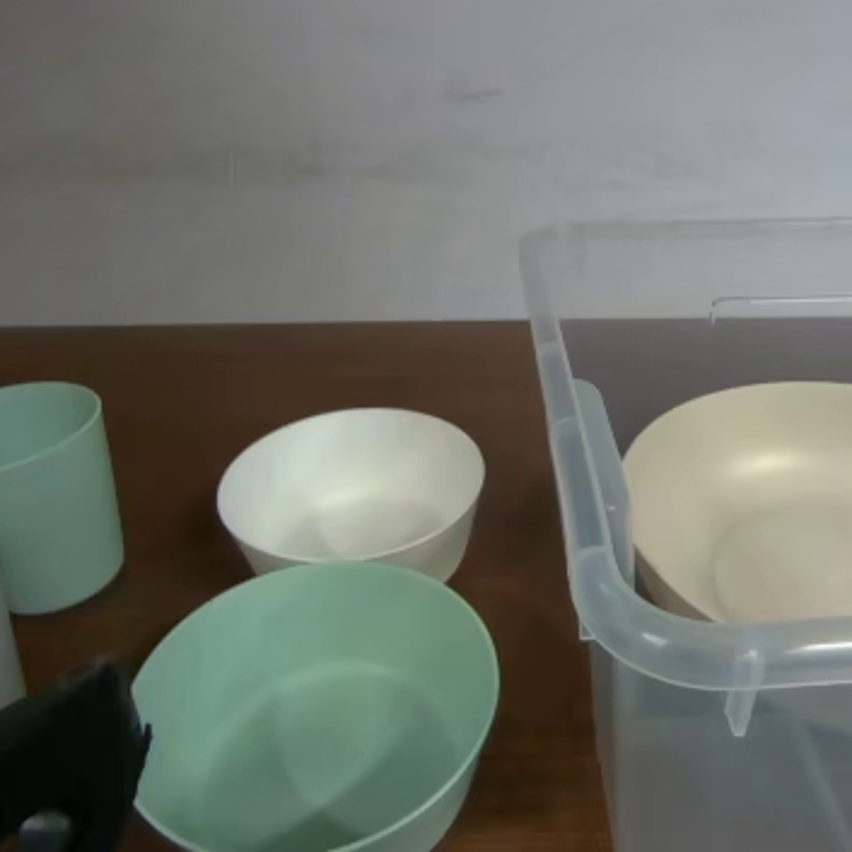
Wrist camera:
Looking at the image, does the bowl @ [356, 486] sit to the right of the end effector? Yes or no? no
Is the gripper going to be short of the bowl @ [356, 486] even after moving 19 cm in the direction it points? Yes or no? yes
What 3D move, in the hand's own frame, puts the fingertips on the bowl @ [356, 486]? 8.6 cm left / 13.7 cm down / 27.7 cm forward
